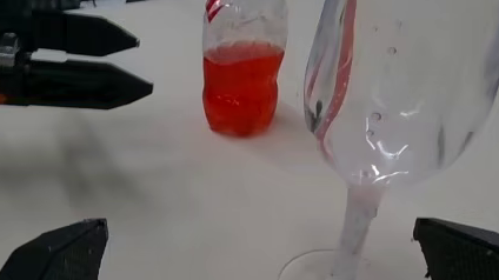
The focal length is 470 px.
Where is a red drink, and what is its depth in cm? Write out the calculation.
Position in the image: (241, 70)
Opposite edges: (243, 41), (243, 135)
Apparent span = 135 - 41 = 94 px
True span ≈ 7.8 cm
Distance from the camera = focal length · true span / apparent span = 470 · 7.8 / 94 = 39.0 cm
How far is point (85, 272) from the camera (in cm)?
8.9
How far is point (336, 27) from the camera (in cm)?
16.3
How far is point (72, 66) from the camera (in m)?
0.28
